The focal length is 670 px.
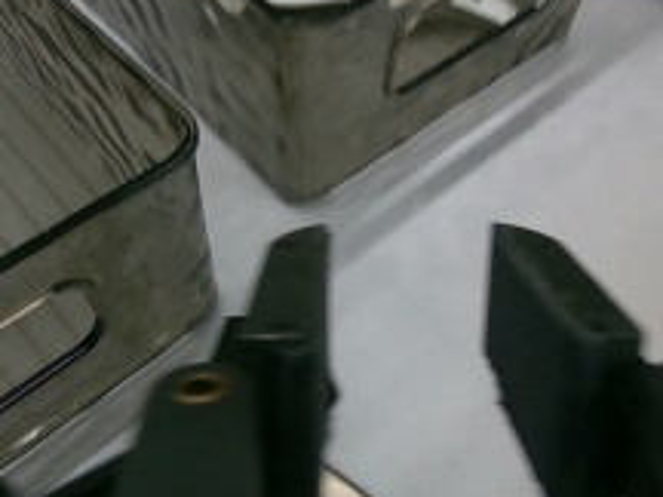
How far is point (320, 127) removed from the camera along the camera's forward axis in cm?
19.2

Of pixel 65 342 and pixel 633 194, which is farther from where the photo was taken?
pixel 633 194

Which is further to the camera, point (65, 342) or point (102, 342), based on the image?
point (65, 342)

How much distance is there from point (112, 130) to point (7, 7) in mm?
54

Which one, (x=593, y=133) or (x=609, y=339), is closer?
(x=609, y=339)

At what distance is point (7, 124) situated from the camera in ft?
0.762

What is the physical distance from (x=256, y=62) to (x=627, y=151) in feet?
0.472

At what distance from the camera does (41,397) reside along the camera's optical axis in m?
0.160

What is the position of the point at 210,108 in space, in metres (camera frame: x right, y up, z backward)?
(-0.041, 0.047, -0.226)

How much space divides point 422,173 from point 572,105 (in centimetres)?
7.0

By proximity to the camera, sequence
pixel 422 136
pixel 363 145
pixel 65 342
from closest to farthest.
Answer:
pixel 65 342 → pixel 363 145 → pixel 422 136

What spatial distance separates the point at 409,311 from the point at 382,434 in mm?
39

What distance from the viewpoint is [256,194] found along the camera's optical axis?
224 millimetres

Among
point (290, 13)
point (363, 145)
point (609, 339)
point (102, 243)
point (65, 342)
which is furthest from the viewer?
point (363, 145)

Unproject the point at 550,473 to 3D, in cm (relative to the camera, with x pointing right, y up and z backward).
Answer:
(2.7, -2.7, -8.1)

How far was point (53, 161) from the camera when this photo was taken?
0.738ft

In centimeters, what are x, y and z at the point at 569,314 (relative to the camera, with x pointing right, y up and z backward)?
(2.8, -0.8, -7.7)

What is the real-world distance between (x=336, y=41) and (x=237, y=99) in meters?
0.048

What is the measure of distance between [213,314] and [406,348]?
0.058 meters

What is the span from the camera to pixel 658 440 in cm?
6.3

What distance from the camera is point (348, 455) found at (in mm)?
180

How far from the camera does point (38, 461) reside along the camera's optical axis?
175 millimetres

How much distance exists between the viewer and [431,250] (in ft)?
0.704
